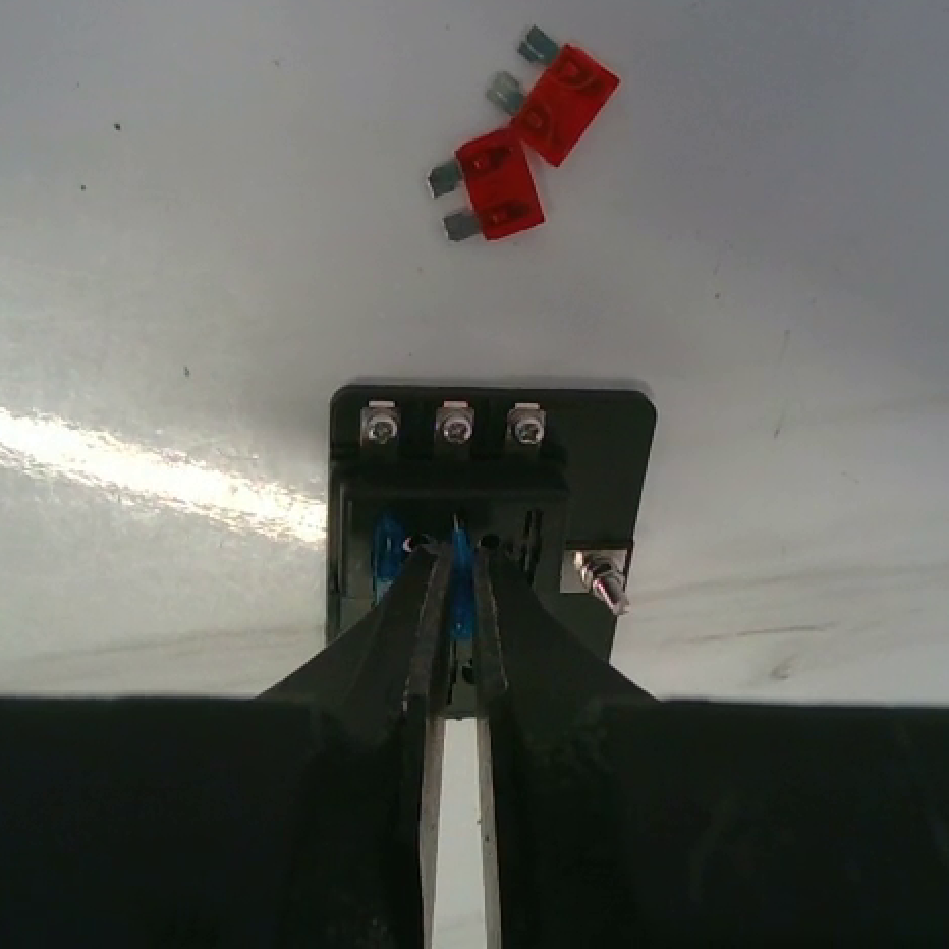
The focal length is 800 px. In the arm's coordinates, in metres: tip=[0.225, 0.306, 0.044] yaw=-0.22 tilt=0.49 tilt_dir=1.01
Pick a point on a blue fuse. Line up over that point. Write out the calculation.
Blue fuse: at (385, 538)
Spot straight below the gripper: (435, 527)
Offset right in the image ≈ -0.010 m
Offset up in the image ≈ -0.001 m
Image right, in the arm's axes = (cos(yaw), sin(yaw)) = (cos(-0.22), sin(-0.22)) = (0.976, -0.218)
Image up, in the arm's axes = (-sin(yaw), cos(yaw)) = (0.218, 0.976)
Move = offset right * image right + offset up * image up = -0.010 * (0.976, -0.218) + (-0.001) * (0.218, 0.976) = (-0.010, 0.001) m
Target = tip + move = (0.225, 0.306) + (-0.010, 0.001) = (0.215, 0.307) m
Distance to move = sqrt((-0.010)^2 + 0.001^2) = 0.010 m
Lined up before the move (within 0.02 m)? 0.010 < 0.02, so yes
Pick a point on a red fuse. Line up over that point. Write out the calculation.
Red fuse: at (491, 165)
Spot straight below the gripper: (435, 527)
Offset right in the image ≈ 0.015 m
Offset up in the image ≈ 0.068 m
Image right, in the arm's axes = (cos(yaw), sin(yaw)) = (cos(-0.22), sin(-0.22)) = (0.976, -0.218)
Image up, in the arm's axes = (-sin(yaw), cos(yaw)) = (0.218, 0.976)
Move = offset right * image right + offset up * image up = 0.015 * (0.976, -0.218) + 0.068 * (0.218, 0.976) = (0.029, 0.063) m
Target = tip + move = (0.225, 0.306) + (0.029, 0.063) = (0.254, 0.369) m
Distance to move = sqrt(0.029^2 + 0.063^2) = 0.069 m
Lined up before the move (within 0.02 m)? 0.069 >= 0.02, so no
